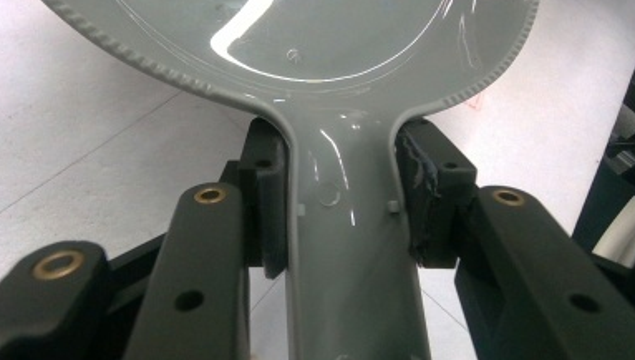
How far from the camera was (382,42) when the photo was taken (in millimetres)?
122

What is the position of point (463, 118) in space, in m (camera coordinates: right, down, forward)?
(0.086, -0.036, 0.213)

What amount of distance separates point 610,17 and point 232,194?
39.3 centimetres

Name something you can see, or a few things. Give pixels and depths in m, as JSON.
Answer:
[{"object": "glossy handle", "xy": [349, 251], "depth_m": 0.081}]

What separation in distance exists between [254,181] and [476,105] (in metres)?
0.189

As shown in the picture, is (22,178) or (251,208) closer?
(251,208)

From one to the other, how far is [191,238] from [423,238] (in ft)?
0.158

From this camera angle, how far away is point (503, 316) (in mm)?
61

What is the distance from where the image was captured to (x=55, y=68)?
0.157m

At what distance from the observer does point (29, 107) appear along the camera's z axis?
0.148 m

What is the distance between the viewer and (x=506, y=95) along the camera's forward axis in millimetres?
232

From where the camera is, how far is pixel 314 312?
0.253 feet

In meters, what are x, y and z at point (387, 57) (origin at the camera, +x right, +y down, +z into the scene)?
(0.023, -0.041, 0.120)

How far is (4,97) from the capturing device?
0.481 ft

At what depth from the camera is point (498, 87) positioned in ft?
0.765

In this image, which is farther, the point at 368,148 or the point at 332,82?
the point at 332,82

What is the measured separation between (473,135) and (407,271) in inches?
6.04

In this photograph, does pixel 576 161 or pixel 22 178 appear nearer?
pixel 22 178
